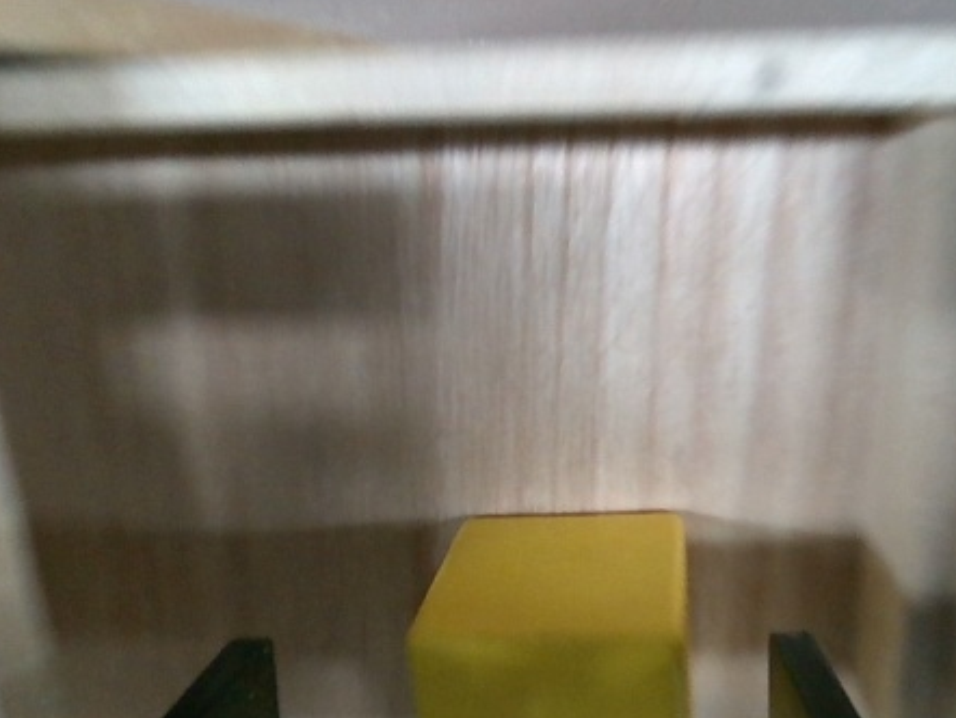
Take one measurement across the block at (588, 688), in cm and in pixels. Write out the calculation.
Physical span ~ 5.1 cm
Endpoints: (413, 694), (688, 685)
Span in the image = sqrt((688 - 413)**2 + (694 - 685)**2) = 275 px
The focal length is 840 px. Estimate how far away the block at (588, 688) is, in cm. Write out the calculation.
Depth = focal length * physical span / span in the image = 840 * 5.1 / 275 = 15.6 cm
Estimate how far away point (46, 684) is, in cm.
17.0
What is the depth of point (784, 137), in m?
0.172
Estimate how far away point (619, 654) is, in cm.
14.9
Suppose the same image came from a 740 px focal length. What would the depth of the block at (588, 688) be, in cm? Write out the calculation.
Depth = focal length * physical span / span in the image = 740 * 5.1 / 275 = 13.7 cm
